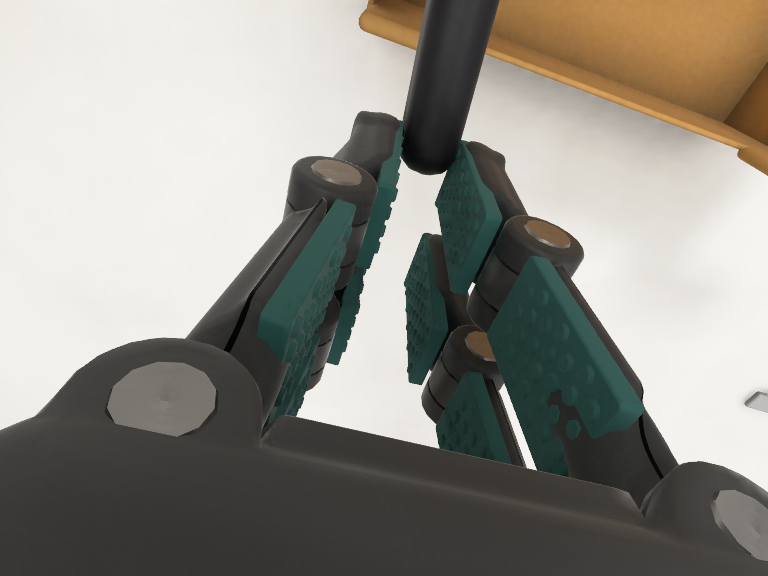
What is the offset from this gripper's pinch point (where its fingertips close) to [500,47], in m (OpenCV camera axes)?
(0.071, -0.145, 0.184)

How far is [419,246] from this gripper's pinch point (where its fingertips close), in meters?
0.017

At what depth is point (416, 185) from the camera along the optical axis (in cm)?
46.4

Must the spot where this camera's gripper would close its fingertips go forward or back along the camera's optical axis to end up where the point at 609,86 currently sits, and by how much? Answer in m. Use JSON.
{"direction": "forward", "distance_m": 0.211}

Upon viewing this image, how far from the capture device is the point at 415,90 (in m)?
0.118

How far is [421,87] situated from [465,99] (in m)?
0.011

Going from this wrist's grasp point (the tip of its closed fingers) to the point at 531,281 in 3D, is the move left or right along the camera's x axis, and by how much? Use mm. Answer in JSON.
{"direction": "right", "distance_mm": 20}

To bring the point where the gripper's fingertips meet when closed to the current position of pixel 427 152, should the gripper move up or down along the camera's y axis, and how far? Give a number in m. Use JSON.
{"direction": "up", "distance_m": 0.022}

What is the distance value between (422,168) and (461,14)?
0.037 m

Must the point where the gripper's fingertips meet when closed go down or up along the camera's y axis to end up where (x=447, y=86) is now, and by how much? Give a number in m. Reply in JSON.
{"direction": "up", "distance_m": 0.035}

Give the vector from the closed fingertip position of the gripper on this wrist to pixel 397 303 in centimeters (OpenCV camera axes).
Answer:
(1.0, 3.1, 42.0)

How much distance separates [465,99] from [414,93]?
0.042ft

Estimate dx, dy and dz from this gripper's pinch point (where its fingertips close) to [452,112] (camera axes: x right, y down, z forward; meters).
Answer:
(0.012, -0.030, -0.011)

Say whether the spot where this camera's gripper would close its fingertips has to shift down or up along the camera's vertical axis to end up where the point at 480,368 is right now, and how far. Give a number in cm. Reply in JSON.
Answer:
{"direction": "down", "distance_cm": 3.1}

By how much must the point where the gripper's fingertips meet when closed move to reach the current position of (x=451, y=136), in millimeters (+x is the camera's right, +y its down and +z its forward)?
(12, -25, -7)

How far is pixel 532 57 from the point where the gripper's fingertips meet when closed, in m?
0.267

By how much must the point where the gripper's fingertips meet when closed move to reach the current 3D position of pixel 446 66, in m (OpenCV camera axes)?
(0.009, -0.039, -0.017)

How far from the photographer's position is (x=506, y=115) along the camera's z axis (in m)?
0.423

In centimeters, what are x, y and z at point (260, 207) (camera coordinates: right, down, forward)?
(-12.7, -8.3, 48.6)

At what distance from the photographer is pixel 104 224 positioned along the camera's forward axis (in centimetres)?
50.5
